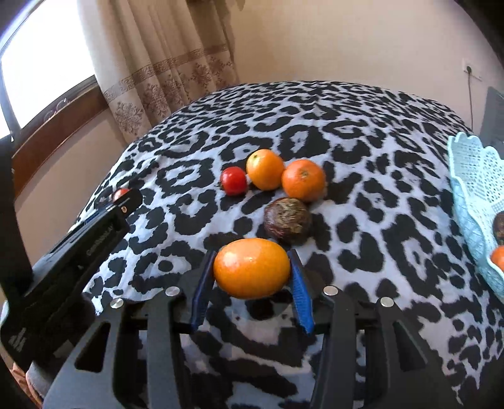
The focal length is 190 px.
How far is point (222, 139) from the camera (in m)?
0.277
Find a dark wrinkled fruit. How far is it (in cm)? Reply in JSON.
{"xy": [287, 219], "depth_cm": 14.6}
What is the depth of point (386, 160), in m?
0.182
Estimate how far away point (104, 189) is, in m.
0.265
